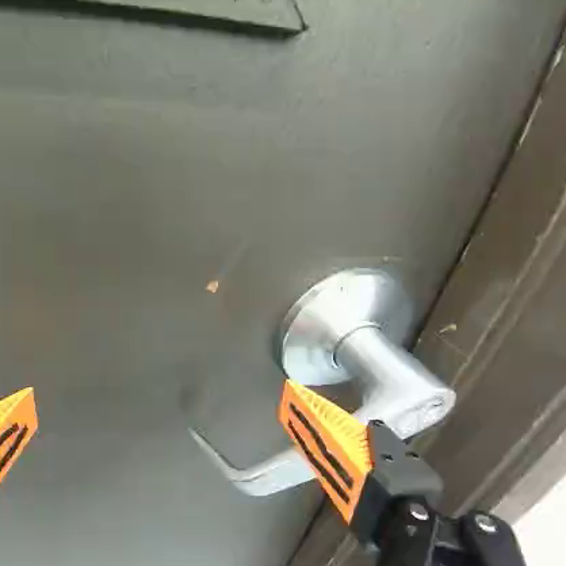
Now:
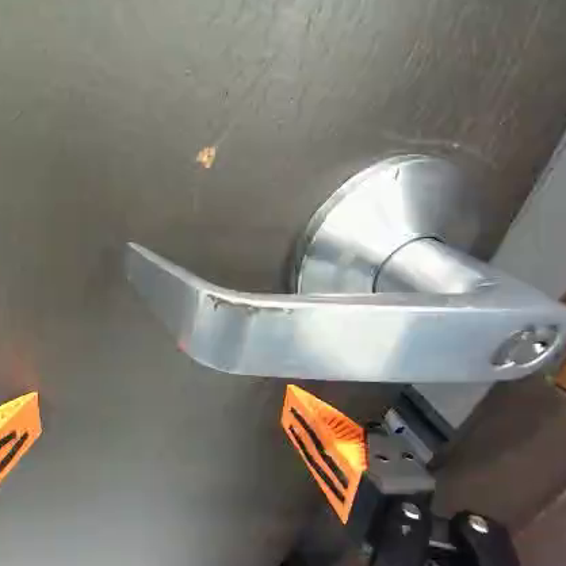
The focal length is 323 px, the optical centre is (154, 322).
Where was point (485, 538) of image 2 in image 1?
on the gripper
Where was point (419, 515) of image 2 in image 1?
on the gripper
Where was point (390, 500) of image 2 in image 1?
on the gripper
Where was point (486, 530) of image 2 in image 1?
on the gripper
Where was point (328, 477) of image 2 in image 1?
on the gripper
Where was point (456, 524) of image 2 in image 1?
on the gripper
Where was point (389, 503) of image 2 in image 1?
on the gripper
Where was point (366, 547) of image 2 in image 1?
on the gripper
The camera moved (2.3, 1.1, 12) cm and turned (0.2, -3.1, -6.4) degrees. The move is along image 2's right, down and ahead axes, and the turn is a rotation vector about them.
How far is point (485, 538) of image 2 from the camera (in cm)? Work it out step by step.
Match in image 1: it moves with the camera, so can't triangulate
Depth by eye: about 9.3 cm
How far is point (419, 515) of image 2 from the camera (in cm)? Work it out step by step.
Match in image 1: it moves with the camera, so can't triangulate
Depth by eye: about 10.2 cm
